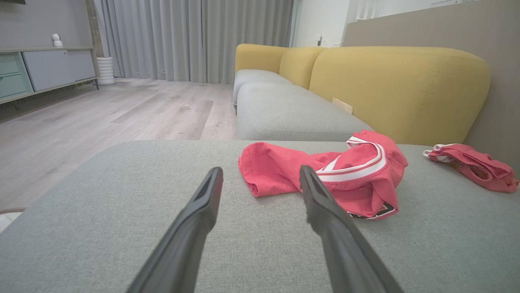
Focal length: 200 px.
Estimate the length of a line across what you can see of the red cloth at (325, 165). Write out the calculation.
True size ≈ 24.9 cm
Edge pixels: (244, 149), (399, 181)
Size in pixels = √((399 - 244)² + (181 - 149)²) = 158 px
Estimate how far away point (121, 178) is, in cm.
34.1
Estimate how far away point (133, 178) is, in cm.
34.1
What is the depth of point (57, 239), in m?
0.229
